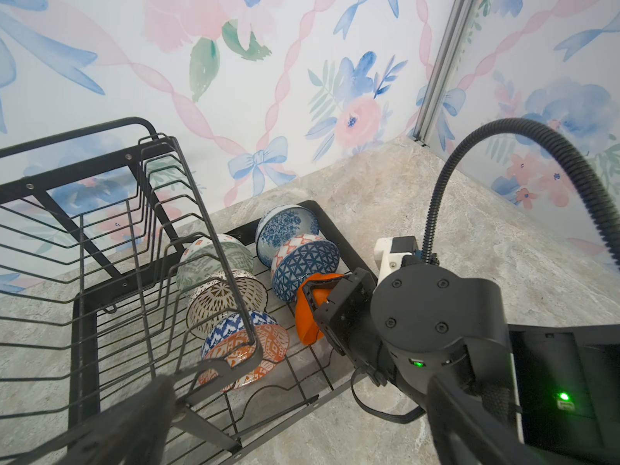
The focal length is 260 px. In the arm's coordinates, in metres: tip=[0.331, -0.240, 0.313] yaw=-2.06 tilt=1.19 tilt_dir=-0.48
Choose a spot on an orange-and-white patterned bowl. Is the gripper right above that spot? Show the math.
Orange-and-white patterned bowl: pixel (272, 341)
Where the gripper would land: (304, 458)
Gap right in the image ≈ -0.039 m
Gap up in the image ≈ 0.110 m
Image right, in the arm's axes = (cos(yaw), sin(yaw)) = (cos(-2.06), sin(-2.06)) = (-0.470, -0.883)
Image up, in the arm's axes = (-sin(yaw), cos(yaw)) = (0.883, -0.470)
Move = gap right × image right + gap up × image up = -0.039 × (-0.470, -0.883) + 0.110 × (0.883, -0.470) = (0.115, -0.017) m
Goal = tip + move = (0.331, -0.240) + (0.115, -0.017) = (0.446, -0.257) m
Distance to move = √(0.115² + (-0.017)²) = 0.116 m
Lined up (within 0.02 m)? 0.116 ≥ 0.02, so no
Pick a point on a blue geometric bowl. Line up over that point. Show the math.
Blue geometric bowl: pixel (305, 269)
Where the gripper would land: (304, 458)
Gap right in the image ≈ 0.006 m
Gap up in the image ≈ 0.199 m
Image right, in the arm's axes = (cos(yaw), sin(yaw)) = (cos(-2.06), sin(-2.06)) = (-0.470, -0.883)
Image up, in the arm's axes = (-sin(yaw), cos(yaw)) = (0.883, -0.470)
Move = gap right × image right + gap up × image up = 0.006 × (-0.470, -0.883) + 0.199 × (0.883, -0.470) = (0.173, -0.099) m
Goal = tip + move = (0.331, -0.240) + (0.173, -0.099) = (0.504, -0.339) m
Distance to move = √(0.173² + (-0.099)²) = 0.199 m
Lined up before moving (within 0.02 m)? 0.199 ≥ 0.02, so no
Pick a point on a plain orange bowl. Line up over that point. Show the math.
Plain orange bowl: pixel (305, 334)
Where the gripper would land: (304, 458)
Gap right in the image ≈ 0.005 m
Gap up in the image ≈ 0.118 m
Image right, in the arm's axes = (cos(yaw), sin(yaw)) = (cos(-2.06), sin(-2.06)) = (-0.470, -0.883)
Image up, in the arm's axes = (-sin(yaw), cos(yaw)) = (0.883, -0.470)
Move = gap right × image right + gap up × image up = 0.005 × (-0.470, -0.883) + 0.118 × (0.883, -0.470) = (0.102, -0.060) m
Goal = tip + move = (0.331, -0.240) + (0.102, -0.060) = (0.433, -0.300) m
Distance to move = √(0.102² + (-0.060)²) = 0.118 m
Lined up before moving (within 0.02 m)? 0.118 ≥ 0.02, so no
